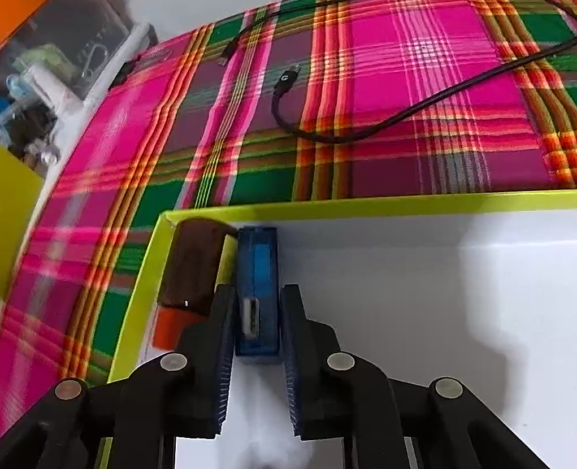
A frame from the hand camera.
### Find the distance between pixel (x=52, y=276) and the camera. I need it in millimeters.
225

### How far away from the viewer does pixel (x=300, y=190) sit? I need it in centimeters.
17.3

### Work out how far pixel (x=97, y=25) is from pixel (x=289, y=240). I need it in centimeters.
46.4

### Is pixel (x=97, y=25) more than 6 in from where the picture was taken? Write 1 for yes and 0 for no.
1

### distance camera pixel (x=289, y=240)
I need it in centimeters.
14.9

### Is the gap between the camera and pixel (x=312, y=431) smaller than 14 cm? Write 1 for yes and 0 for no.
1

